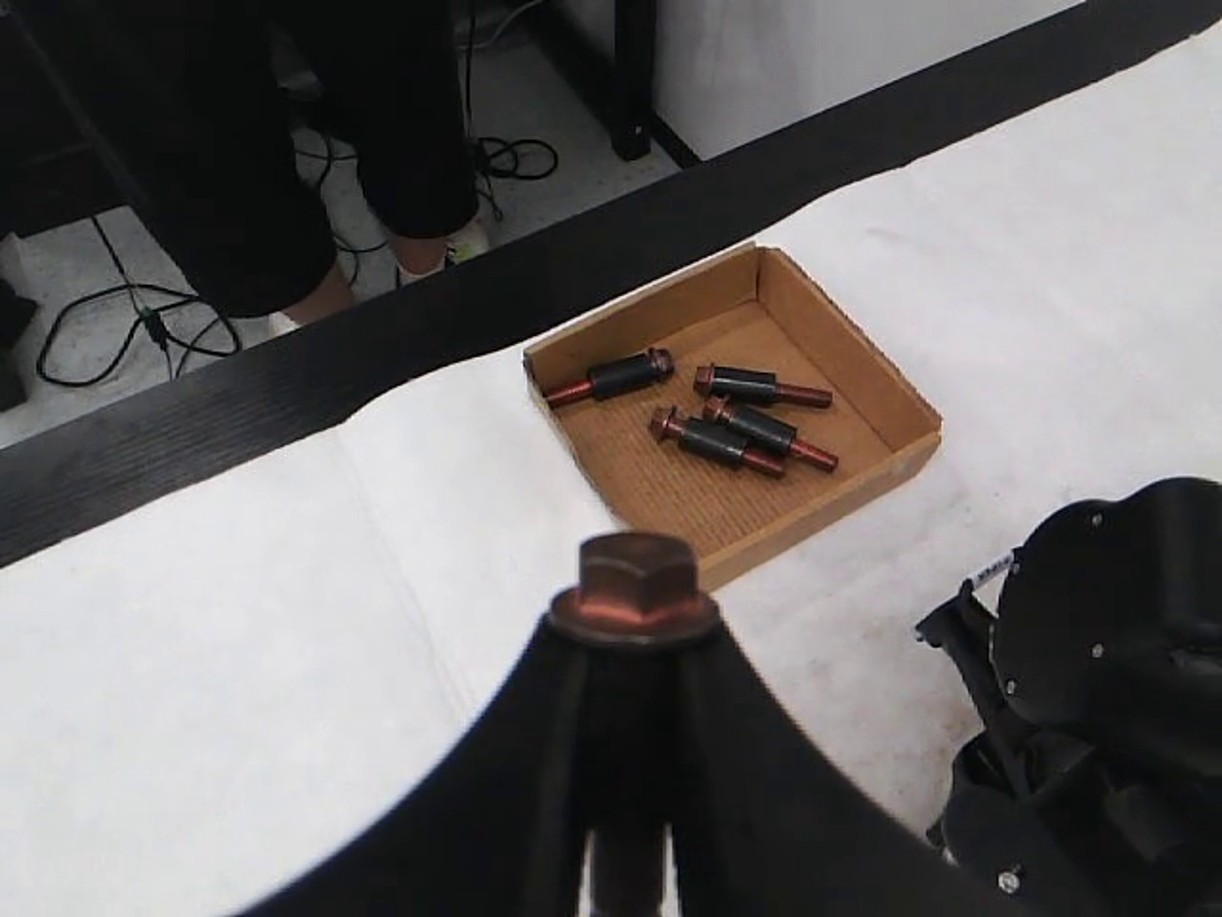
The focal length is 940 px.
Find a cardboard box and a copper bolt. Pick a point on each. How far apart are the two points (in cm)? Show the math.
Cardboard box: pixel (871, 375), depth ≈ 49.1 cm
Copper bolt: pixel (634, 581), depth ≈ 10.4 cm
Gap in the image plane ≈ 13.8 cm
Depth gap = 49.1 - 10.4 = 38.7 cm
Total distance = √(gap in the image plane² + depth gap²) = √(13.8² + 38.7²) = 41.1 cm
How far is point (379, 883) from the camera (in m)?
0.062
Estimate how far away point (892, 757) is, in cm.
41.0
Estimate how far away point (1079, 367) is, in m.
0.528
